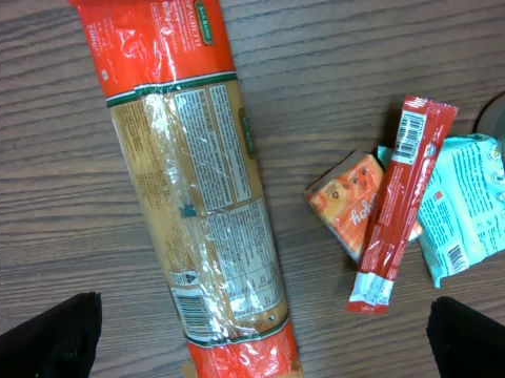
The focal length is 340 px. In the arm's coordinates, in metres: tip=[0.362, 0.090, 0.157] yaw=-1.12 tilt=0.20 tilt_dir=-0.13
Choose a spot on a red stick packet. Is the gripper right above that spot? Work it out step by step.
Red stick packet: pixel (428, 116)
Where the gripper would land: (245, 189)
Error right in the picture ~ 0.117 m
Error up in the picture ~ 0.048 m
Picture right, in the arm's axes = (cos(yaw), sin(yaw)) = (cos(-1.12), sin(-1.12)) = (0.436, -0.900)
Picture up, in the arm's axes = (-sin(yaw), cos(yaw)) = (0.900, 0.436)
Move = error right * picture right + error up * picture up = 0.117 * (0.436, -0.900) + 0.048 * (0.900, 0.436) = (0.094, -0.084) m
Target = tip + move = (0.362, 0.090) + (0.094, -0.084) = (0.456, 0.006) m
Distance to move = sqrt(0.094**2 + (-0.084)**2) = 0.126 m
Lined up (within 0.02 m)? 0.126 >= 0.02, so no
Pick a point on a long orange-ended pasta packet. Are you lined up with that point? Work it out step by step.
Long orange-ended pasta packet: pixel (157, 40)
Where the gripper would land: (245, 189)
Error right in the picture ~ -0.049 m
Error up in the picture ~ 0.089 m
Picture right, in the arm's axes = (cos(yaw), sin(yaw)) = (cos(-1.12), sin(-1.12)) = (0.436, -0.900)
Picture up, in the arm's axes = (-sin(yaw), cos(yaw)) = (0.900, 0.436)
Move = error right * picture right + error up * picture up = -0.049 * (0.436, -0.900) + 0.089 * (0.900, 0.436) = (0.059, 0.083) m
Target = tip + move = (0.362, 0.090) + (0.059, 0.083) = (0.421, 0.173) m
Distance to move = sqrt(0.059**2 + 0.083**2) = 0.102 m
Lined up (within 0.02 m)? 0.102 >= 0.02, so no
